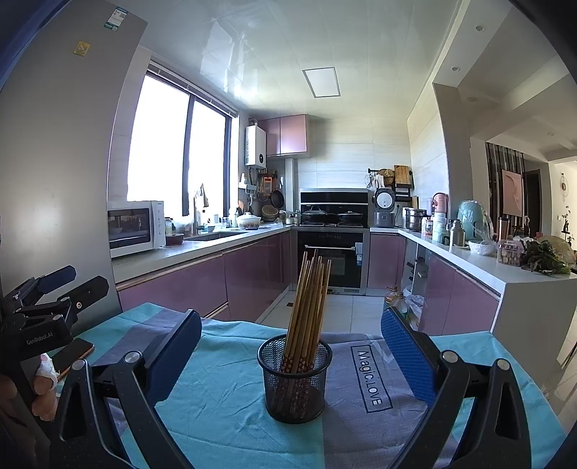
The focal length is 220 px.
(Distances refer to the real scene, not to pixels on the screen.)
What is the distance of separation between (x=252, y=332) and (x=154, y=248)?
81.1cm

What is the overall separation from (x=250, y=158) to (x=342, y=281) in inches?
73.01

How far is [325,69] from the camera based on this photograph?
4.907 ft

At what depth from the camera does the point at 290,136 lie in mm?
2663

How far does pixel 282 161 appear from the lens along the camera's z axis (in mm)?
2981

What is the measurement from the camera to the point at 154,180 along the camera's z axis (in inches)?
56.63

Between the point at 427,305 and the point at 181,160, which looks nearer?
the point at 427,305

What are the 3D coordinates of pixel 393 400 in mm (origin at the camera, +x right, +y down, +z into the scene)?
(151, 219, 241)

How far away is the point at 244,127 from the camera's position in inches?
96.59

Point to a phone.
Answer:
[74,355]

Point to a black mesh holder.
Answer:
[294,379]

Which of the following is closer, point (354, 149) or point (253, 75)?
point (253, 75)

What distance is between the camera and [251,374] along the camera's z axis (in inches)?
12.81

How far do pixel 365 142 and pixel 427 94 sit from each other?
1.255 meters

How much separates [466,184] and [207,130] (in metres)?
2.566

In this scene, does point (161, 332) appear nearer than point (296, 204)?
Yes

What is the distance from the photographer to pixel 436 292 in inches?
42.65

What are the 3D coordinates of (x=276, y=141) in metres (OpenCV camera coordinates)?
(-0.180, -1.445, 2.726)

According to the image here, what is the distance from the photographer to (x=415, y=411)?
0.682 feet

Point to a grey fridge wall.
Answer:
(54, 180)
